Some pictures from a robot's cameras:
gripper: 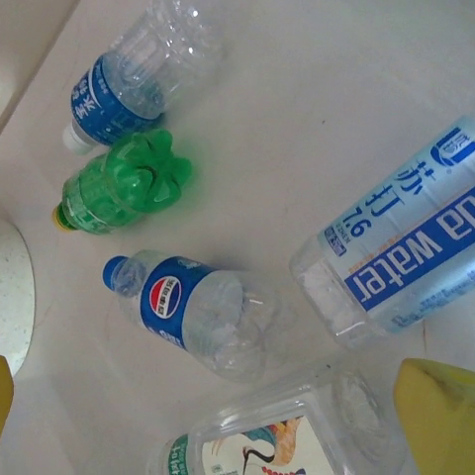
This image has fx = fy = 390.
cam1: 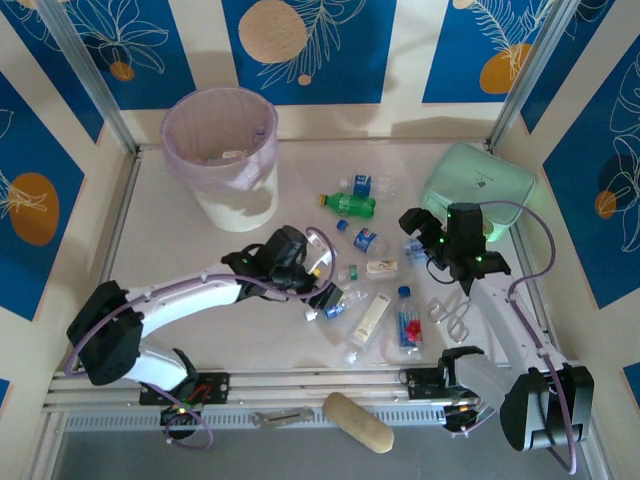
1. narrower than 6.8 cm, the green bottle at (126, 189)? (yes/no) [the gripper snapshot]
Yes
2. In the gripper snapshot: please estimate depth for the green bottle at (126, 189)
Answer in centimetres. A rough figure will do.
27
